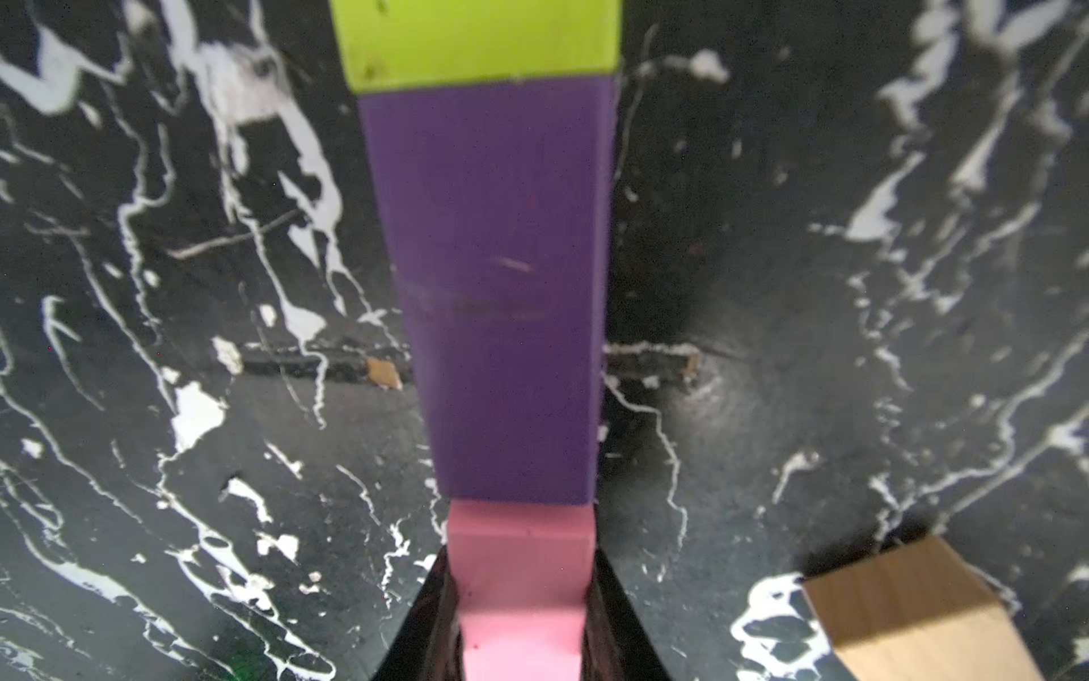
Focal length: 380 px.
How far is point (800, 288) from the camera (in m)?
0.060
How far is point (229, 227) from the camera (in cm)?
6.6
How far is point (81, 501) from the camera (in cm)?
10.5
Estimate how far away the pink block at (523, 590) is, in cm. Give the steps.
Physical size ≈ 2.6 cm
Endpoints: (457, 590), (586, 590)
Size in pixels = 586 − 457 = 129 px
Depth = focal length × physical size / size in pixels = 380 × 2.6 / 129 = 7.7 cm
